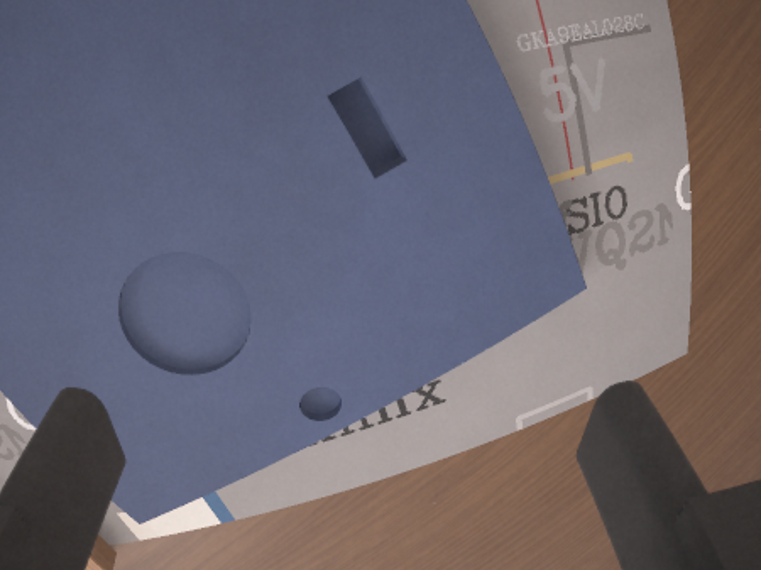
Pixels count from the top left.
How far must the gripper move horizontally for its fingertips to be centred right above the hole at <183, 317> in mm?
Approx. 43 millimeters
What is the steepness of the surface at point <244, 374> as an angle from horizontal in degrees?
Approx. 0°
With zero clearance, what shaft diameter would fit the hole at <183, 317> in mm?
Approx. 42 millimeters
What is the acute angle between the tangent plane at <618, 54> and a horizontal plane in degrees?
Approx. 0°
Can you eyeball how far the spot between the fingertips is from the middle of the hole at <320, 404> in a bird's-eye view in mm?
Approx. 41 millimeters
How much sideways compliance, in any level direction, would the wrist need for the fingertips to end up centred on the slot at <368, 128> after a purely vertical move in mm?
Approx. 50 millimeters
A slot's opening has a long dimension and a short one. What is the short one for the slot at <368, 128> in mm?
Approx. 11 millimeters
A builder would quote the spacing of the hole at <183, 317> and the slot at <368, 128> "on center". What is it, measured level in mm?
Approx. 78 millimeters
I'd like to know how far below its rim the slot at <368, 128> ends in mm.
Approx. 8 millimeters
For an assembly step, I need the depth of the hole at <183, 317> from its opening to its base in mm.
Approx. 3 millimeters
